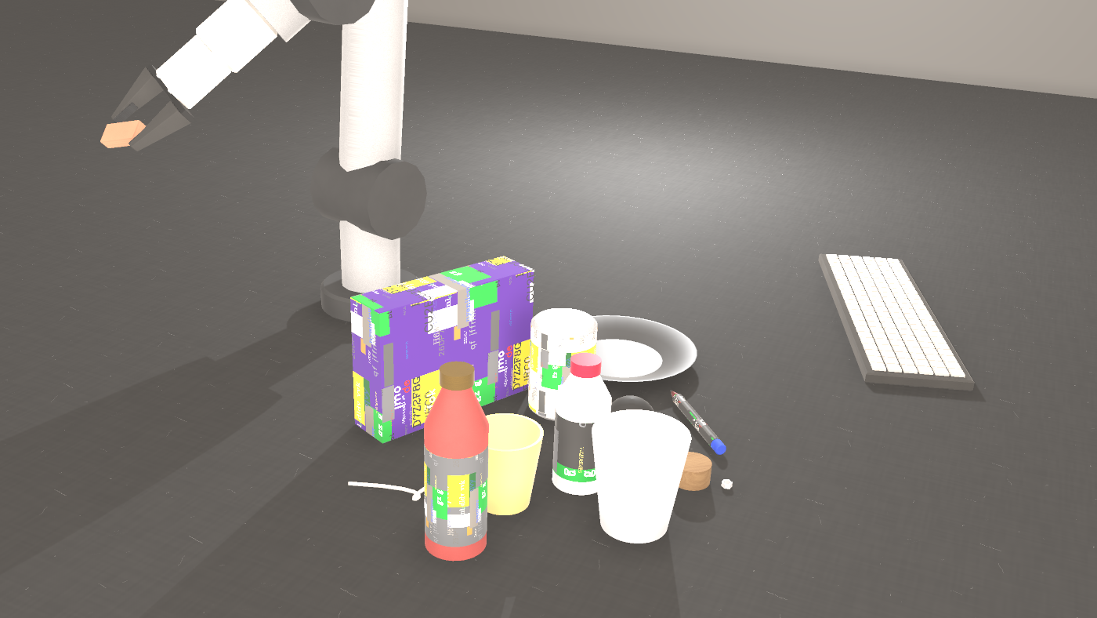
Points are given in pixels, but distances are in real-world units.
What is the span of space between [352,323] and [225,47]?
31.2 cm

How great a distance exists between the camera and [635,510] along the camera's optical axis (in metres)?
0.967

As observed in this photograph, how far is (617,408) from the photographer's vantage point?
112.1cm

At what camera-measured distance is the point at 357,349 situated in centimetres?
112.5

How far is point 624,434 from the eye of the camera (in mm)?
1021

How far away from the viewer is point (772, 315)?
1.498 m

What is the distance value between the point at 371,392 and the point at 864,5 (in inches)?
102.90

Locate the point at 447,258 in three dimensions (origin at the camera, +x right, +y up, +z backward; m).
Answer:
(-0.158, 0.079, -1.657)

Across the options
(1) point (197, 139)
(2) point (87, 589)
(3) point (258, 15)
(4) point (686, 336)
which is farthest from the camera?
(1) point (197, 139)

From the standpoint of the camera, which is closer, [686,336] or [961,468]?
[961,468]

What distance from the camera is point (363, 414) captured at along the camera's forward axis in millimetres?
1150

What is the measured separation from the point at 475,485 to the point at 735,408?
42.1cm

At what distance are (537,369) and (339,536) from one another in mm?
303

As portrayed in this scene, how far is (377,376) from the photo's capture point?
3.634 feet

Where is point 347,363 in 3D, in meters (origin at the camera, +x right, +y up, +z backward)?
(-0.247, -0.067, -1.307)

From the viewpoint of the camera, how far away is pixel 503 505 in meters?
1.014

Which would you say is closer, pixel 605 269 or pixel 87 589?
pixel 87 589
